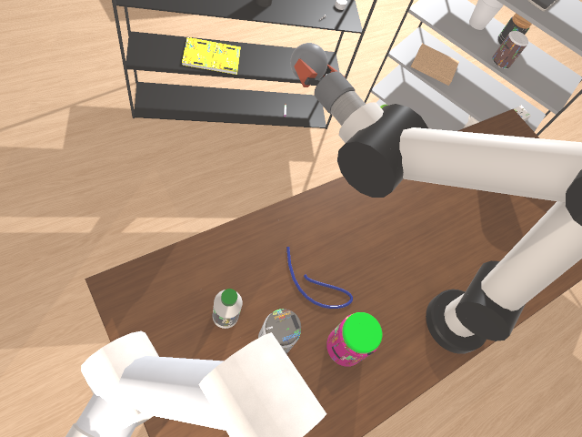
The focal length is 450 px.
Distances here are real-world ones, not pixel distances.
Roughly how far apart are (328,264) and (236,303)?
27.1cm

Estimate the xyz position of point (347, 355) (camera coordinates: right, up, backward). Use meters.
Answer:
(0.109, -0.263, -0.854)

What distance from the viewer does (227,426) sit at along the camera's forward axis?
1.446 ft

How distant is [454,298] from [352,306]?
23.8 cm

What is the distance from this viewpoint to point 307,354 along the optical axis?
3.029ft

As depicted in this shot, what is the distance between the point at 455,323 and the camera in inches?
37.30

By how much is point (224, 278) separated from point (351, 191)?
0.398m

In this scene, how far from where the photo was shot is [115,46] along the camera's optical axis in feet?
7.048

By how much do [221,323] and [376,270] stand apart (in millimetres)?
381

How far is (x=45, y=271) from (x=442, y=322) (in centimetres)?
133.4

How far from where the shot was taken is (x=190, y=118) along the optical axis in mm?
2018

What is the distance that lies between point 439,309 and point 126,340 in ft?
2.201

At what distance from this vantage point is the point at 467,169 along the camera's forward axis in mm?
628

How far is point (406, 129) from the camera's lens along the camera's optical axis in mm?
689

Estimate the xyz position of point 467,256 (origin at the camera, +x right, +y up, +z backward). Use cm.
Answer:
(44.8, -9.6, -111.4)

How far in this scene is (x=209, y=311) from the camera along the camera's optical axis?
36.60 inches

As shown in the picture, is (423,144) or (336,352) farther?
(336,352)

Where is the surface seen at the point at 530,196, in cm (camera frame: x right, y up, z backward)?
(33.4, 3.1, -61.0)

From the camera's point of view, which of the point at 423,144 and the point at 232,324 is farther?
the point at 232,324

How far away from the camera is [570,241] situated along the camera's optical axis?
628 mm
